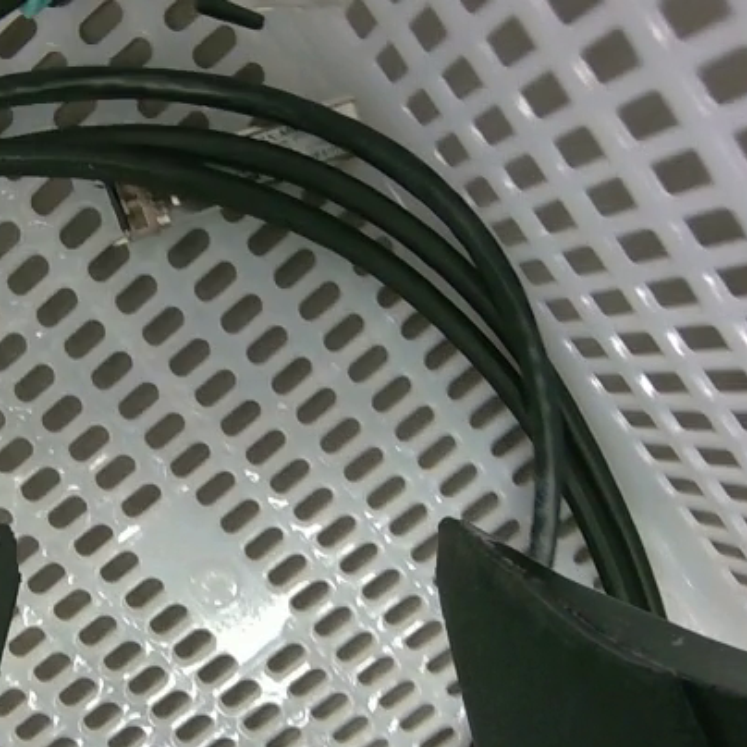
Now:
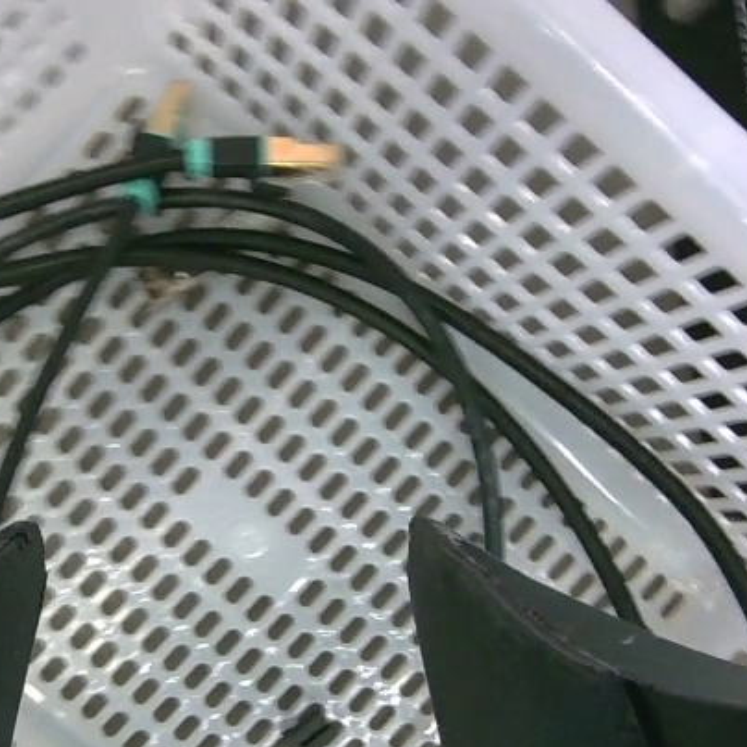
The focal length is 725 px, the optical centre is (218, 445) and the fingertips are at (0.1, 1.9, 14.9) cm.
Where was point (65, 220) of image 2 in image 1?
[16, 92]
